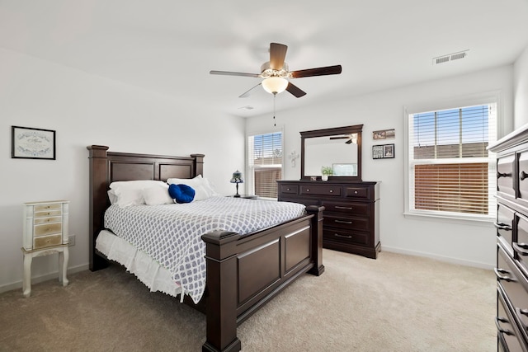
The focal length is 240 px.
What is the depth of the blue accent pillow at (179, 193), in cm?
327.3
